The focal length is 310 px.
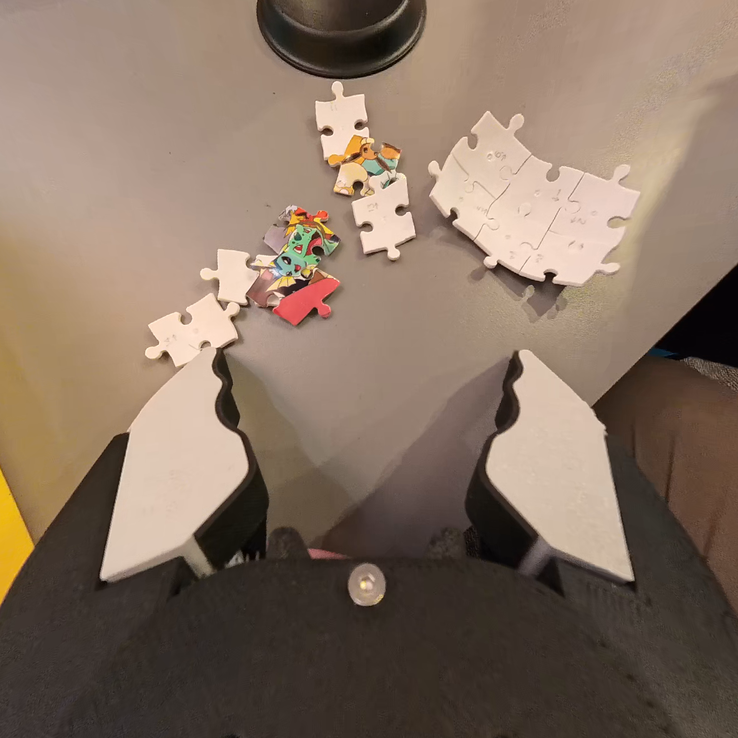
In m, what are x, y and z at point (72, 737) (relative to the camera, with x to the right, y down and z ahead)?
(-0.035, 0.043, 0.036)

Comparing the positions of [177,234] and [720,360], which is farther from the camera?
[720,360]

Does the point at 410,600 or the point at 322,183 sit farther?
the point at 322,183

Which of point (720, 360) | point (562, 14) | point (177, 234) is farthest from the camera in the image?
point (720, 360)

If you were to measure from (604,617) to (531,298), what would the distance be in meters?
0.122

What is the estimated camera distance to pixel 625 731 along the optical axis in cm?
3.6

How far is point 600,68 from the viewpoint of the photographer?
16.4cm

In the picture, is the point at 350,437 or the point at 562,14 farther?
the point at 562,14

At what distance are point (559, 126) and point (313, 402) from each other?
18.5cm

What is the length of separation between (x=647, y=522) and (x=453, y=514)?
0.072 m

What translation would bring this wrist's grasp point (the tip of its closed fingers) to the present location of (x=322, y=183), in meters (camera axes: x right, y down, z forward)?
(-0.023, -0.080, 0.008)

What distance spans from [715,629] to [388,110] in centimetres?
20.9

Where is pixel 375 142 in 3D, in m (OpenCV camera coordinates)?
(0.003, -0.113, 0.155)

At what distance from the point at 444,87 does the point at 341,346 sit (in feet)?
0.485

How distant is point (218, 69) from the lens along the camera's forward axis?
0.162 m

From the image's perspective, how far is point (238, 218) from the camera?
14.7cm

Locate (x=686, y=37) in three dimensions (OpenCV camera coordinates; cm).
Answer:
(17.2, -17.9, 16.8)

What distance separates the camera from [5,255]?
14.2 cm

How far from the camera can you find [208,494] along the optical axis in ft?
0.219

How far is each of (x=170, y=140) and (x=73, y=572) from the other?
186 mm

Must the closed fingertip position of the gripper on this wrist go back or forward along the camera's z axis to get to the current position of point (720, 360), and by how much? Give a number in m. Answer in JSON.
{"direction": "forward", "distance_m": 0.108}

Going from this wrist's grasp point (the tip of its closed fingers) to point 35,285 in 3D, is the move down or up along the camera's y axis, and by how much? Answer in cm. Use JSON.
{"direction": "up", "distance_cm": 2.8}

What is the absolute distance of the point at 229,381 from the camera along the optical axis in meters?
0.117

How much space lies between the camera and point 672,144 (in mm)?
155

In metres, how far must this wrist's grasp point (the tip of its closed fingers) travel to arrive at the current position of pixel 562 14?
0.215

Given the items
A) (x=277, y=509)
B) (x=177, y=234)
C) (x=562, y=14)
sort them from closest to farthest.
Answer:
(x=277, y=509) → (x=177, y=234) → (x=562, y=14)

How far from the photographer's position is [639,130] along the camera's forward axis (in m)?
0.157
